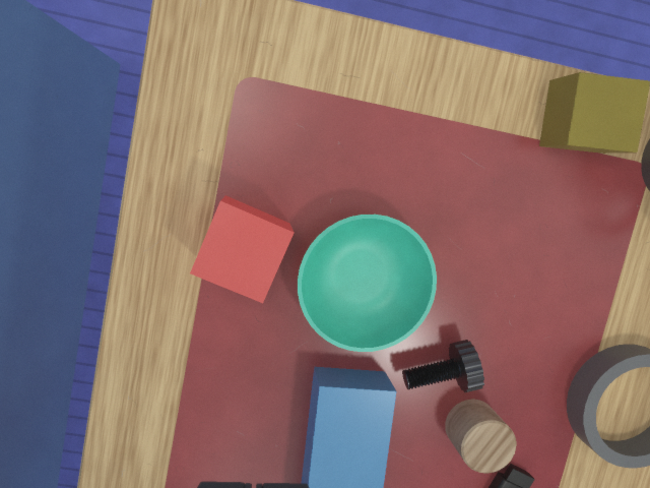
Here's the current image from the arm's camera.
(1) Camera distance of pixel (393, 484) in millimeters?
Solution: Approximately 445 mm.
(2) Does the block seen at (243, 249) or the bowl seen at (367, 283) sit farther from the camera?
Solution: The bowl.
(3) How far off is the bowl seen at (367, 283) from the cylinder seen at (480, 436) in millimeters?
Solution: Approximately 143 mm.
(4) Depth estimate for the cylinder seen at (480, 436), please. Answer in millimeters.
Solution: Approximately 404 mm.
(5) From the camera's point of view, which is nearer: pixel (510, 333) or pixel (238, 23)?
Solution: Pixel (238, 23).
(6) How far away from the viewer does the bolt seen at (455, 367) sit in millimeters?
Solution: Approximately 408 mm.
